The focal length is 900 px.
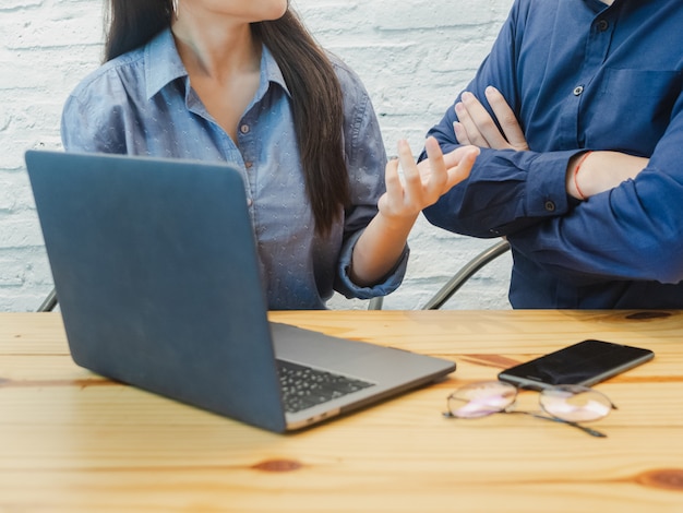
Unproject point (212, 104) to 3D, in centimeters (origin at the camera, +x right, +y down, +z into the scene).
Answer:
(-21, -25, 146)

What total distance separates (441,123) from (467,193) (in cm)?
20

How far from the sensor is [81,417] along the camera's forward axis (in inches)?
33.2

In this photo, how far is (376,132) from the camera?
1.54 meters

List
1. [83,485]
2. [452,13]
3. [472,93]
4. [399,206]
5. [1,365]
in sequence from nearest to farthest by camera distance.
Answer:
[83,485] → [1,365] → [399,206] → [472,93] → [452,13]

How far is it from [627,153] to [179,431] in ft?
2.66

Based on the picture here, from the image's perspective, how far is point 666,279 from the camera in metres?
1.16

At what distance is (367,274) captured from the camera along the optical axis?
1448 mm

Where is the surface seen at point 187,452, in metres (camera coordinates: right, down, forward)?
(-0.13, 0.16, 0.75)

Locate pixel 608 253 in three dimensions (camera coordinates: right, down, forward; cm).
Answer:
(35, 0, 118)

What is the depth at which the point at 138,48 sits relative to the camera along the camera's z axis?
1.49 m

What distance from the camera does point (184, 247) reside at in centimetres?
75

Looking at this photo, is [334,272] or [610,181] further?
[334,272]

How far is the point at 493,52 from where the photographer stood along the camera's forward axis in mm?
1482

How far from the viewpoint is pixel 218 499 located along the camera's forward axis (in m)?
0.66

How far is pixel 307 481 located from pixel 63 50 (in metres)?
1.58

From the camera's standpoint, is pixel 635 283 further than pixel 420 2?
No

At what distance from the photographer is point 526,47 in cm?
141

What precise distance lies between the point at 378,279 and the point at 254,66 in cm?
42

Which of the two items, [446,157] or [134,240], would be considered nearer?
[134,240]

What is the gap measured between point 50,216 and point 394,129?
1.21 meters

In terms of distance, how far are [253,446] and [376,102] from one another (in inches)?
53.5

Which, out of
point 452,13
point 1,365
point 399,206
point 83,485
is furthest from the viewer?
point 452,13
